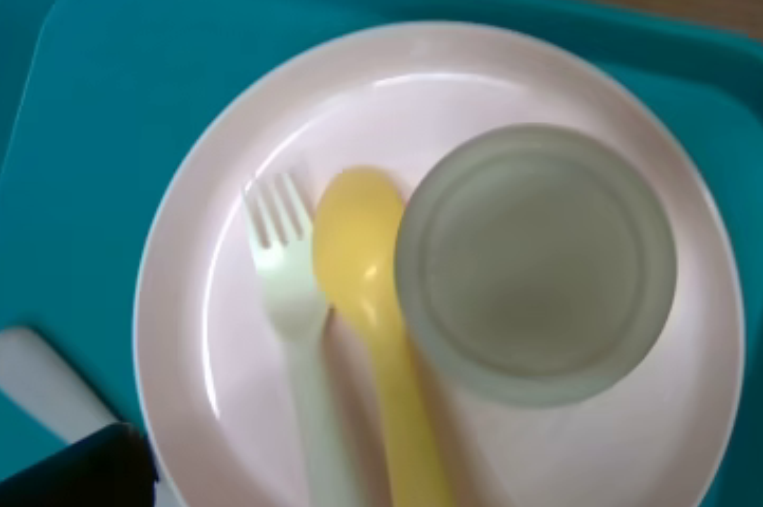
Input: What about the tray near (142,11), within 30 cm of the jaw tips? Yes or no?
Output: yes
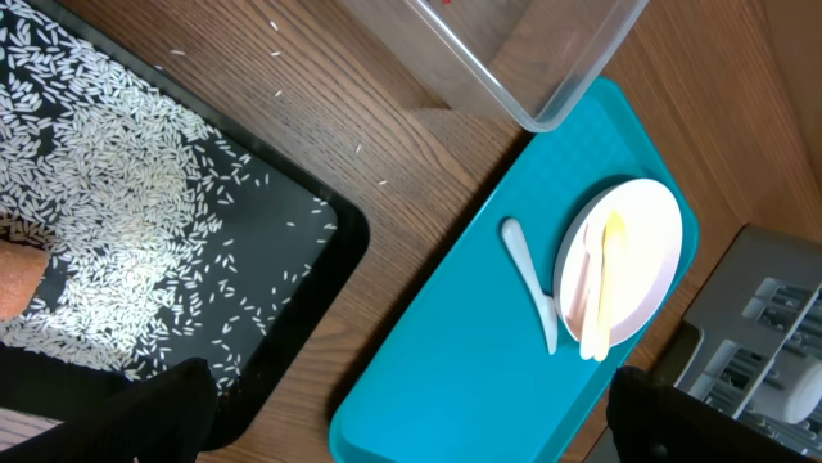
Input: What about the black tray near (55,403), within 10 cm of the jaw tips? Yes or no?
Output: no
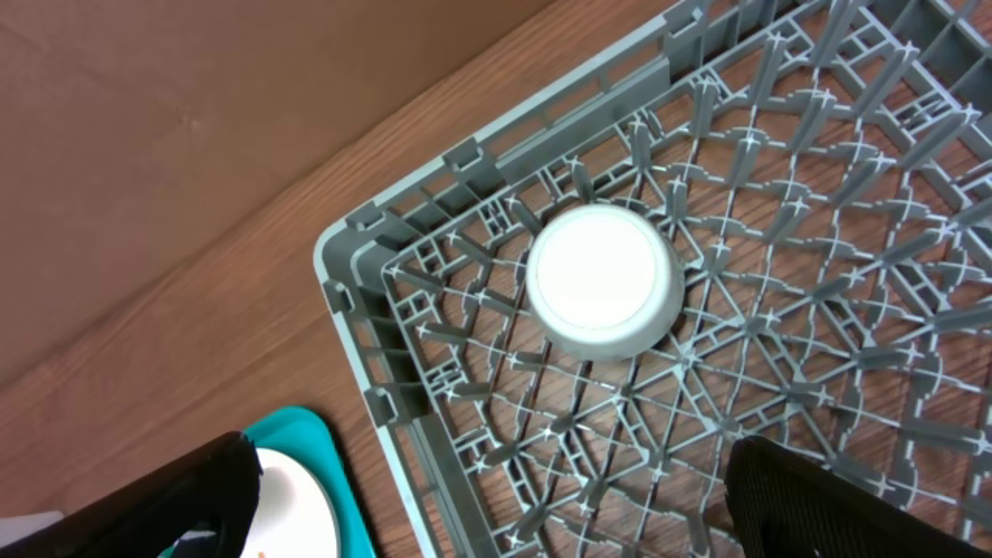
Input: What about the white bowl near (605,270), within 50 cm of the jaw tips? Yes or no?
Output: yes
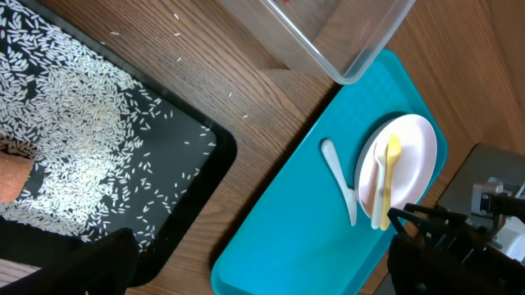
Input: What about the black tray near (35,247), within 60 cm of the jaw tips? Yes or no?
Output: yes
